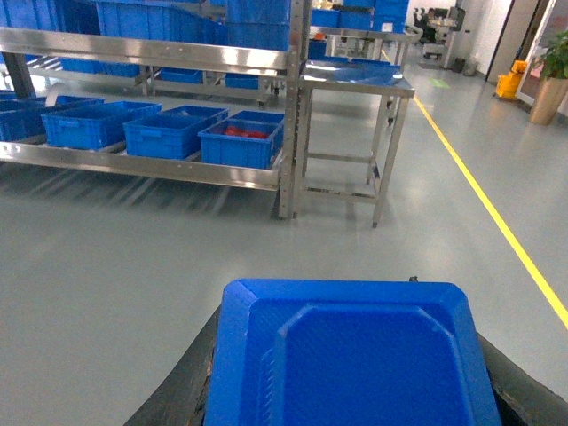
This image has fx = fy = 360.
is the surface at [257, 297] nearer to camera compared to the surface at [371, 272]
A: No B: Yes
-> B
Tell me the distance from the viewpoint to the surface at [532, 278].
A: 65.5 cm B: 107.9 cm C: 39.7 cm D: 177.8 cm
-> D
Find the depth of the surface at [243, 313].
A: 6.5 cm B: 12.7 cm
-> A
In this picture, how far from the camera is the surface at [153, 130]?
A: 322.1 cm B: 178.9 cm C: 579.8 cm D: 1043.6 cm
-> B
